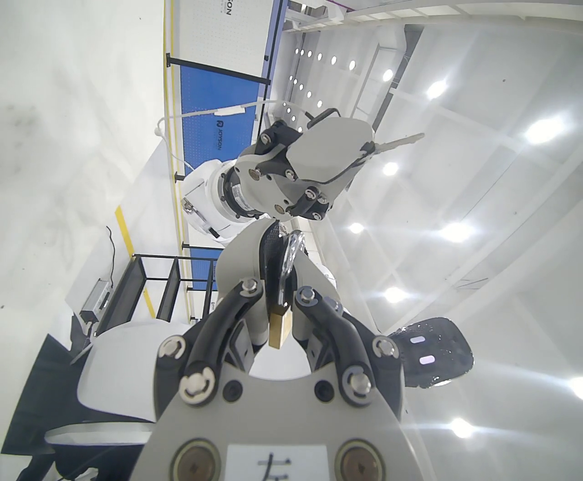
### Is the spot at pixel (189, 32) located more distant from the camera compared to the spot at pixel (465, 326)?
No

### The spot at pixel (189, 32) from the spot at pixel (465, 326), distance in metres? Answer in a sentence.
Between the spot at pixel (189, 32) and the spot at pixel (465, 326), the distance is 5.27 m.

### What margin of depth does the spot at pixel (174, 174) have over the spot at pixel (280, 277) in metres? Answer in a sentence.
Behind the spot at pixel (280, 277), at a greater camera distance, sits the spot at pixel (174, 174), by 3.05 m.

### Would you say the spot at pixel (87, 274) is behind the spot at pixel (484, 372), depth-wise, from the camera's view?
No

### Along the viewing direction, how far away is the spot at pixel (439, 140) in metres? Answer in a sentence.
From the lens, the spot at pixel (439, 140) is about 3.81 m away.

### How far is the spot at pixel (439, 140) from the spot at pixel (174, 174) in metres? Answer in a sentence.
The vector from the spot at pixel (439, 140) to the spot at pixel (174, 174) has a length of 4.57 m.

